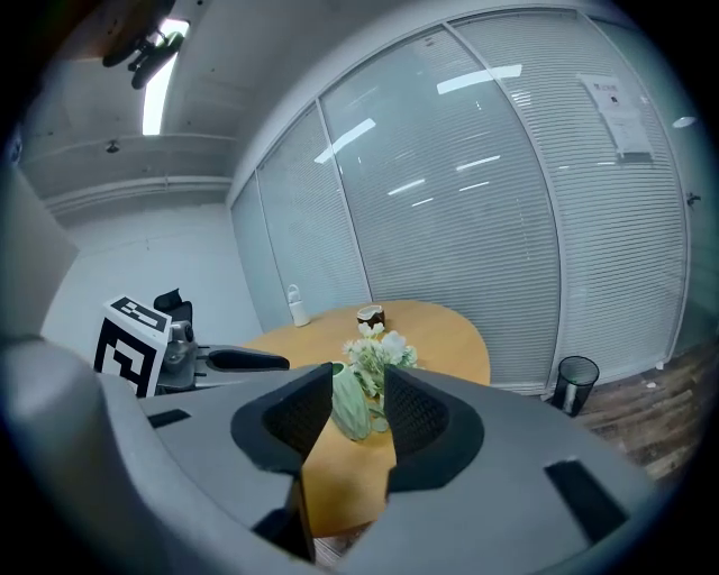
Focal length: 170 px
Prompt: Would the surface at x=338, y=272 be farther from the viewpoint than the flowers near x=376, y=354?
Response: yes

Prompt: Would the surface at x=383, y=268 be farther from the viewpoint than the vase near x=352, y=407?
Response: yes

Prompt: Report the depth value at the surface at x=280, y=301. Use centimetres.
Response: Estimated at 183.9 centimetres.

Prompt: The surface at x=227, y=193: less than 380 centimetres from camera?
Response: yes

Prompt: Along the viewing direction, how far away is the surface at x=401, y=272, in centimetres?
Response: Approximately 96.9 centimetres.

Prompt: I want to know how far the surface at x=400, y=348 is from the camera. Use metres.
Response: That's 0.295 metres.

